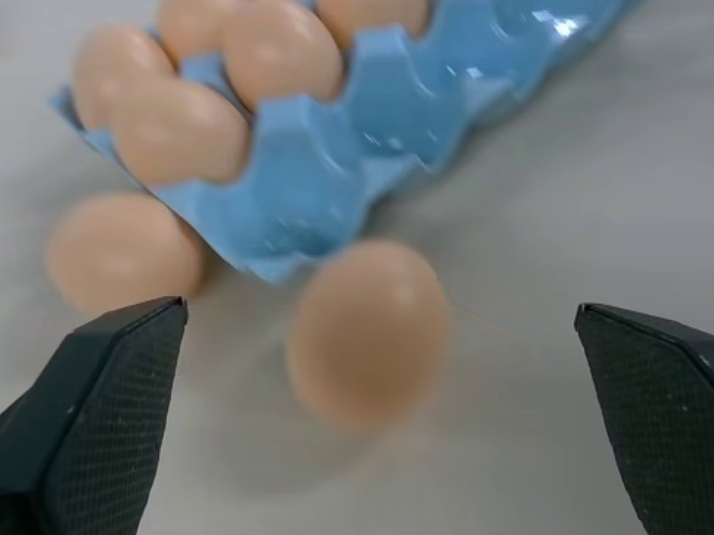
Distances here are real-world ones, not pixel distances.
Quick check: how far is the point at (338, 196) from the point at (645, 338)? Reply in plain English.
Straight-line distance, the point at (338, 196) to the point at (645, 338): 12.3 centimeters.
Find the depth of the point at (645, 338). Answer in a sentence.
Relative to the camera, the point at (645, 338) sits at a depth of 8.2 centimeters.
Ranking the point at (338, 196) and the point at (328, 357) by distance from the camera, which comes out farther? Answer in a sentence.
Checking the point at (338, 196) against the point at (328, 357), the farther from the camera turns out to be the point at (338, 196).
